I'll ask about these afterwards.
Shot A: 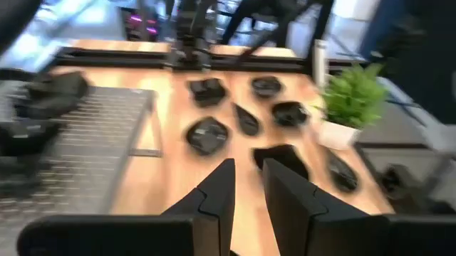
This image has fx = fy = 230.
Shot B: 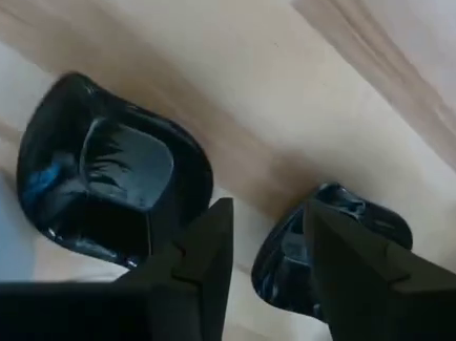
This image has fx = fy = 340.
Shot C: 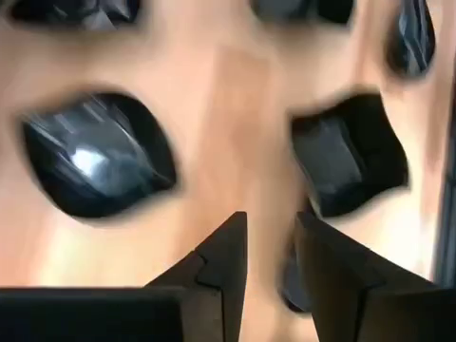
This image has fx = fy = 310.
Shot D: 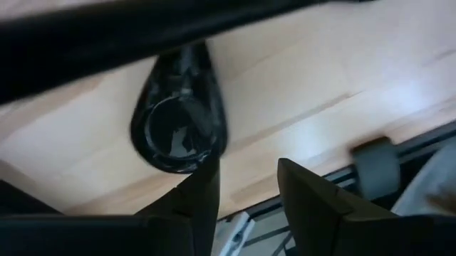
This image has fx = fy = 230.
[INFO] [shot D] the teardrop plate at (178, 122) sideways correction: 1.5 inches left
